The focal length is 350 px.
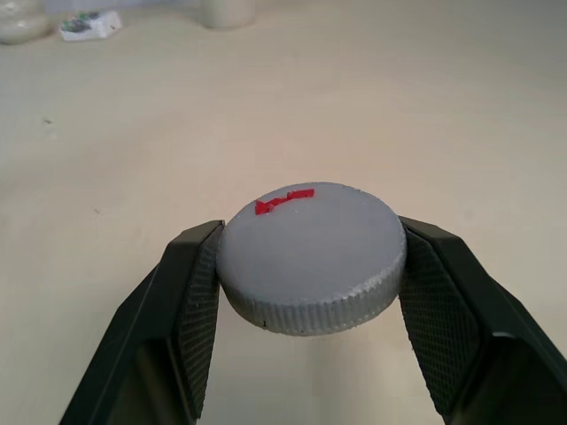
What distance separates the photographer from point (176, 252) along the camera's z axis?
0.076 m

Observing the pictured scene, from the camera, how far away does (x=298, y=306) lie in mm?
70

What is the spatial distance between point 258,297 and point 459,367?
4.0 cm

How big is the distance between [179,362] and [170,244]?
1.08 inches

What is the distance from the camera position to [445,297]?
0.221 ft

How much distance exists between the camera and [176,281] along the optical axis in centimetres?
6.8

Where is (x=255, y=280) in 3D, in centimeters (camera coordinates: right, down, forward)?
(-0.5, 1.5, 7.7)

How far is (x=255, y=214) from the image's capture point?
9.7 cm

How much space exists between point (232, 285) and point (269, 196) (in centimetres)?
3.3

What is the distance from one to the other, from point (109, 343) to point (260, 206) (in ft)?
0.168

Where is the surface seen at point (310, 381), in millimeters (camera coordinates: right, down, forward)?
(10, 52, 106)

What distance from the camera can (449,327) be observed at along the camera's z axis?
0.215 feet

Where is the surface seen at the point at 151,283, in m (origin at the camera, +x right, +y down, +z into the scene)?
(-0.024, 0.014, 0.068)

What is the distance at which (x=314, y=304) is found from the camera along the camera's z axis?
0.228 feet

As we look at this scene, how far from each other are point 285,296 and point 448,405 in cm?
3.7

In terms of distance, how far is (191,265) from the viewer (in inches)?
2.82

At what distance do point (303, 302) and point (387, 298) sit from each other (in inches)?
0.77

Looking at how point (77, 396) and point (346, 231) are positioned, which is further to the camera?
point (346, 231)

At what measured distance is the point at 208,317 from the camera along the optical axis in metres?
0.078

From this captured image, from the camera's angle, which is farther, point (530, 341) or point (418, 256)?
point (418, 256)

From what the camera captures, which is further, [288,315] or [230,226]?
[230,226]
